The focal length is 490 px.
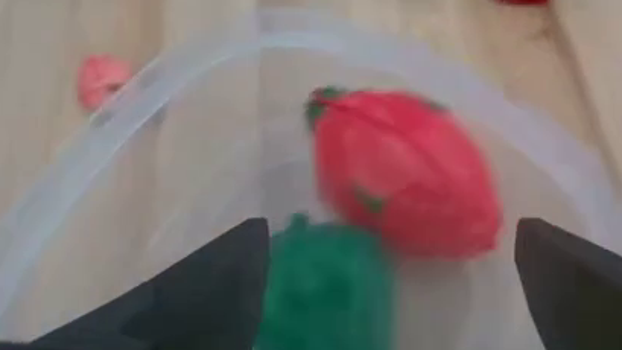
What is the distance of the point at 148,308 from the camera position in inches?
2.68

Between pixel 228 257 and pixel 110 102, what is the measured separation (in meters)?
0.15

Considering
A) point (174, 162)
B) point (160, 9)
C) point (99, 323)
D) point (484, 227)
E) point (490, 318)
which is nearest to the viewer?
point (99, 323)

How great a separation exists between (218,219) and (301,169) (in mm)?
38

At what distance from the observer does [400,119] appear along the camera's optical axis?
5.71 inches

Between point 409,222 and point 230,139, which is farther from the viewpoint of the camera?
point 230,139

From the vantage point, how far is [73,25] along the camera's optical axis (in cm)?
24.8

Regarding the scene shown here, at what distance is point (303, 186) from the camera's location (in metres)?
0.20

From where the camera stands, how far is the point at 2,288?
199mm

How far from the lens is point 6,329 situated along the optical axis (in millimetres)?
193

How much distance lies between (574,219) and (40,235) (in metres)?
0.21

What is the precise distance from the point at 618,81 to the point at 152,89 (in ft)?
0.66

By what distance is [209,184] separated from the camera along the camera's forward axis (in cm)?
20.3

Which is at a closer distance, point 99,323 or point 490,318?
point 99,323

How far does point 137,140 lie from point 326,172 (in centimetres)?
10.0

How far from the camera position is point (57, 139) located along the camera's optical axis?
223 millimetres

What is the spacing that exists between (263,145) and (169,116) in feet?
0.15

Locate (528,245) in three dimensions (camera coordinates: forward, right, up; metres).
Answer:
(0.098, 0.045, -0.015)

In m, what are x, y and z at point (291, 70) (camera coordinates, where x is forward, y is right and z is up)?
(0.218, -0.008, 0.046)

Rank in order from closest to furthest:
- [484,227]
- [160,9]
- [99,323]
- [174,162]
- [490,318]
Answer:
[99,323] → [484,227] → [490,318] → [174,162] → [160,9]

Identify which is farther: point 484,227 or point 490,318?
point 490,318

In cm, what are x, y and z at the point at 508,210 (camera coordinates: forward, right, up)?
(18.0, 7.4, -1.3)

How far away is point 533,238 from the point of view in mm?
95
